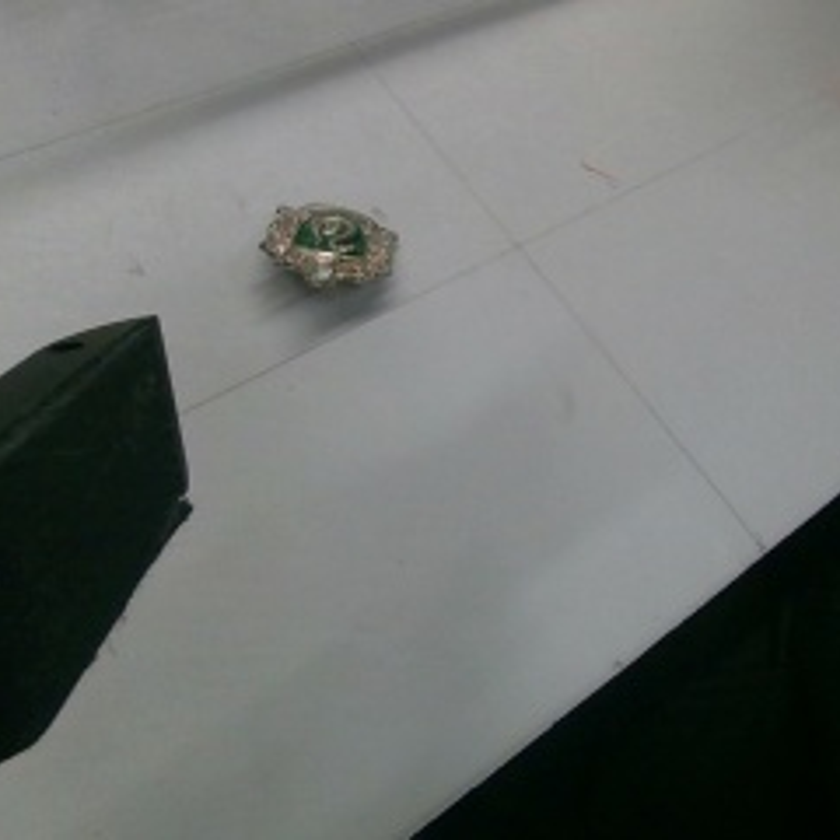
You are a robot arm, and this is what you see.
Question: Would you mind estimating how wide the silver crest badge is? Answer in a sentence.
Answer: For the silver crest badge, the width is 1.3 inches.

